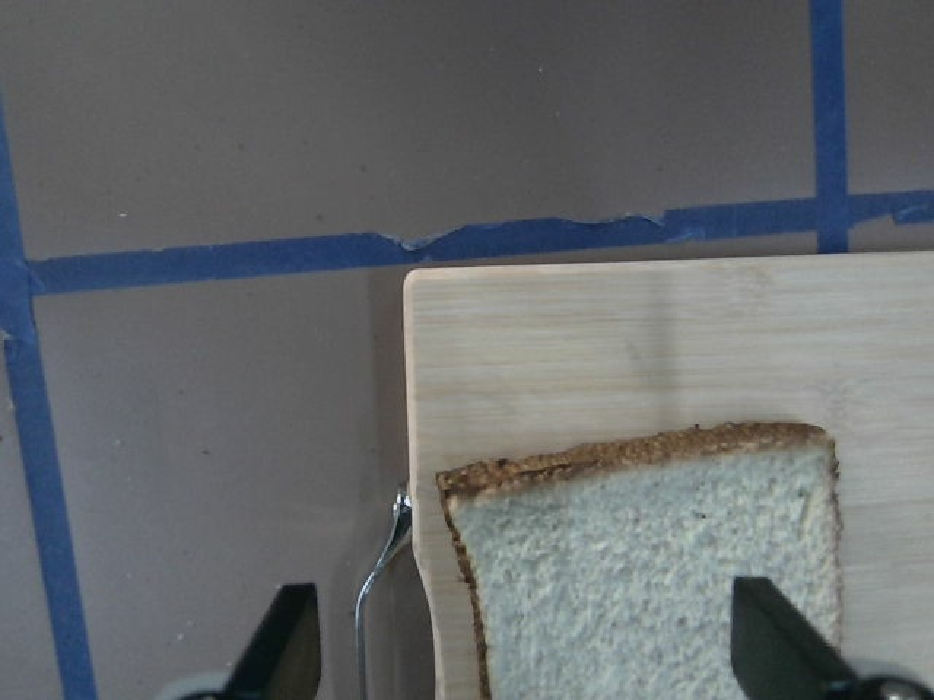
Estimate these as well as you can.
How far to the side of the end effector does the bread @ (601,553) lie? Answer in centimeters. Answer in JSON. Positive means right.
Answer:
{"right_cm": 2}
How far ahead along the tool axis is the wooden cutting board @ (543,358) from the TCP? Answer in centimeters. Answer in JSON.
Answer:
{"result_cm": 3}
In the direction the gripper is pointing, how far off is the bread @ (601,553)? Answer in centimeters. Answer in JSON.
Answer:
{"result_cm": 2}
